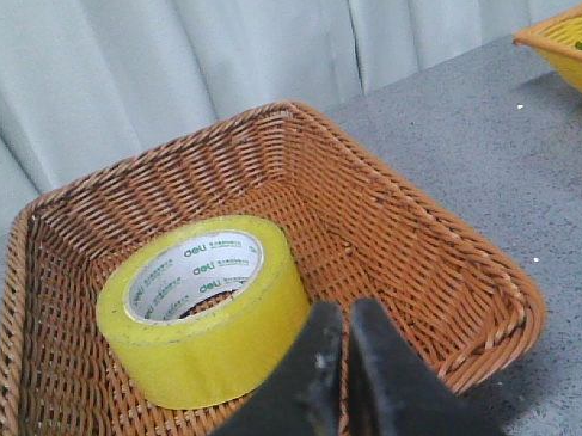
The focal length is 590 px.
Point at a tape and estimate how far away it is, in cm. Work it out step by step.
Location: (202, 358)
Edges: (117, 357), (295, 268)
Span in the image = sqrt((295 - 117)**2 + (357 - 268)**2) = 199 px
Physical span ~ 10.0 cm
Depth = focal length * physical span / span in the image = 590 * 10.0 / 199 = 29.6 cm
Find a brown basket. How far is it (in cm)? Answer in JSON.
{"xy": [72, 433], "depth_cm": 30.1}
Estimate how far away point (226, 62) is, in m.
0.583
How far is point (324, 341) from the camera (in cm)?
9.4
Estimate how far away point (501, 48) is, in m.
0.675
